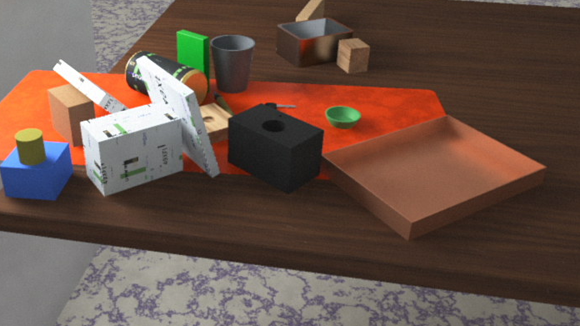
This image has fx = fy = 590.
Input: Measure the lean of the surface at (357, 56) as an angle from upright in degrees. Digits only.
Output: 0
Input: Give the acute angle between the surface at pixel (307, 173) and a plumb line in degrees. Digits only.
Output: 0
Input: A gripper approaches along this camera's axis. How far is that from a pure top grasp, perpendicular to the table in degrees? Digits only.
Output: 58
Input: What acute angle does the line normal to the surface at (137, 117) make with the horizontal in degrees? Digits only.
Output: 90
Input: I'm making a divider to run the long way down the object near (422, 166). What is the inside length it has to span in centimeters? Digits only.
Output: 22
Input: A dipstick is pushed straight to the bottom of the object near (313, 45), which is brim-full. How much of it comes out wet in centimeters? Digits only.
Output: 5
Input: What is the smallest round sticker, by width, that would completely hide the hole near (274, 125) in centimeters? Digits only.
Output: 3
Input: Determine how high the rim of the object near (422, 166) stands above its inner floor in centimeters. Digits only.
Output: 2
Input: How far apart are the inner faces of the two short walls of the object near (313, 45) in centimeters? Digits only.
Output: 11
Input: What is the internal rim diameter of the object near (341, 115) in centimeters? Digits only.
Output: 5
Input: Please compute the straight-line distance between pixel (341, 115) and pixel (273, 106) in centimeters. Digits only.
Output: 10
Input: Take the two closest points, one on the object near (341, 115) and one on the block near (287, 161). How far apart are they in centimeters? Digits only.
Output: 11
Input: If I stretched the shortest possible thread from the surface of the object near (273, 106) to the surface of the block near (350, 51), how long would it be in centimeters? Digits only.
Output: 17
